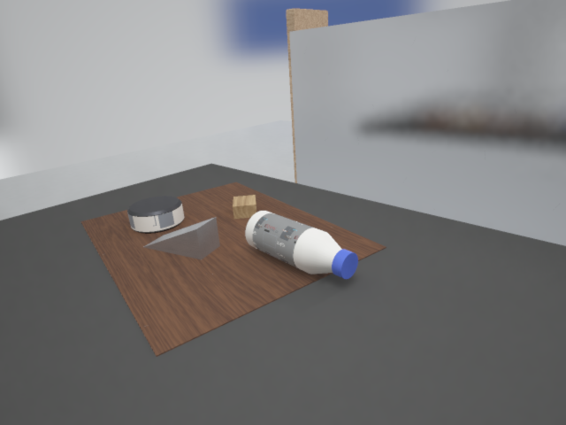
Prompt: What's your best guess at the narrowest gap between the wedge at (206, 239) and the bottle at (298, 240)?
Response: About 4.9cm

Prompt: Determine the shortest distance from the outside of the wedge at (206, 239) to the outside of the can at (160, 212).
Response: About 1.1cm

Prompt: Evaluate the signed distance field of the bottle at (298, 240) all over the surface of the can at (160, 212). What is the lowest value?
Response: About 15.7cm

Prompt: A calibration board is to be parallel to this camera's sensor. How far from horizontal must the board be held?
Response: About 68 degrees

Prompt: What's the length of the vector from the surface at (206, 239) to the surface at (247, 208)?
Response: About 12.9cm

